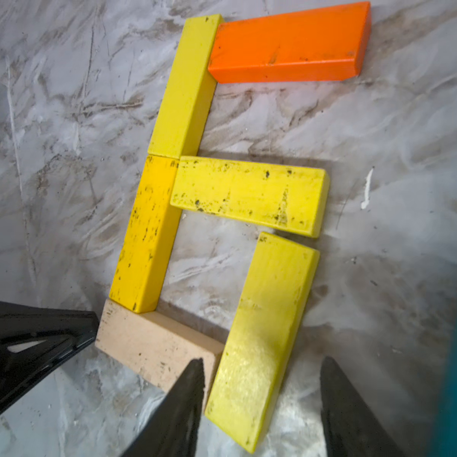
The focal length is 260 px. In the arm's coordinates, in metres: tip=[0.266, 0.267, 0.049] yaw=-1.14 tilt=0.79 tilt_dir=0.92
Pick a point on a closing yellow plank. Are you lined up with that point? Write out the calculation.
Closing yellow plank: at (266, 328)
Where the gripper would land if lowered straight down: (284, 358)
Gap right in the picture ≈ -0.009 m
Gap up in the picture ≈ 0.012 m
Picture right, in the arm's axes = (cos(yaw), sin(yaw)) = (cos(-1.14), sin(-1.14)) = (0.418, -0.909)
Picture up, in the arm's axes = (-sin(yaw), cos(yaw)) = (0.909, 0.418)
Move = gap right × picture right + gap up × picture up = -0.009 × (0.418, -0.909) + 0.012 × (0.909, 0.418) = (0.007, 0.013) m
Goal = tip + move = (0.266, 0.267) + (0.007, 0.013) = (0.273, 0.280) m
Distance to move = √(0.007² + 0.013²) = 0.015 m
Lined up (within 0.02 m)? 0.015 < 0.02, so yes
